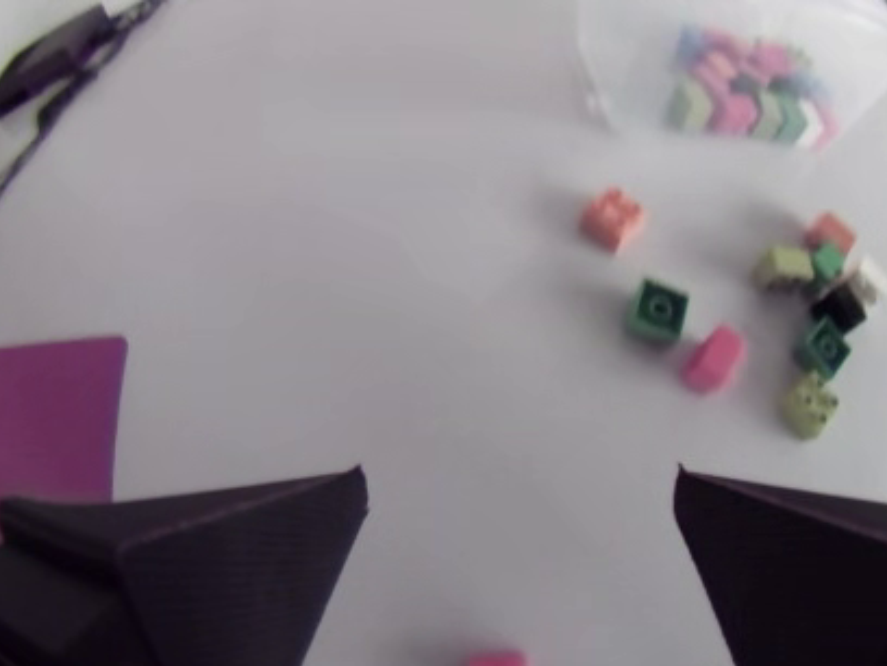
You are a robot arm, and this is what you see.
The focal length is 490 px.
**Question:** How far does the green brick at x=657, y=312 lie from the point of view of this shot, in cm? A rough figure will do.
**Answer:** Roughly 29 cm from the viewpoint.

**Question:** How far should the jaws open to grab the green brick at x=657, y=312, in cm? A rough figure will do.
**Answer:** It measures about 4 cm.

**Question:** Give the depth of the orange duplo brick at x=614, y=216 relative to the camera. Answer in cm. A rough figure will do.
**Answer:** Roughly 31 cm from the viewpoint.

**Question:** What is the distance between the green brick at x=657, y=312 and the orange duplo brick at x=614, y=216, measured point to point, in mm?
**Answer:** I get 69 mm.

